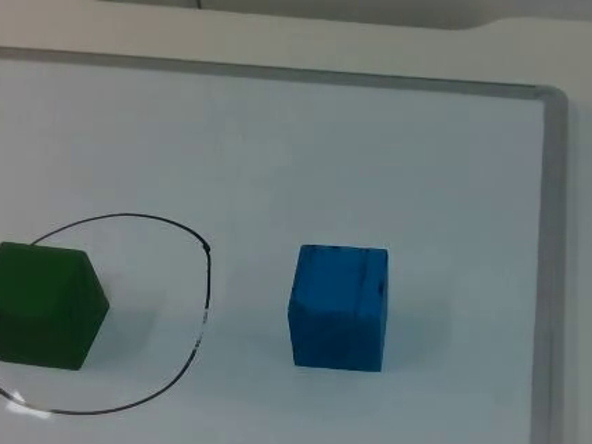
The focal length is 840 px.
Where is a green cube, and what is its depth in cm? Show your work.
Pixel: (36, 306)
Edges: (29, 364), (44, 246)
Apparent size = sqrt((44 - 29)^2 + (364 - 246)^2) = 119 px
True size ≈ 6.6 cm
Depth = focal length * true size / apparent size = 840 * 6.6 / 119 = 46.6 cm
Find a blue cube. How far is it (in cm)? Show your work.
Pixel: (340, 284)
Edges: (333, 368), (342, 247)
Apparent size = sqrt((342 - 333)^2 + (368 - 247)^2) = 121 px
True size ≈ 6.7 cm
Depth = focal length * true size / apparent size = 840 * 6.7 / 121 = 46.5 cm
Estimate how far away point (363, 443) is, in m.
0.438
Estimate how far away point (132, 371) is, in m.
0.472
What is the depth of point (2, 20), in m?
0.728
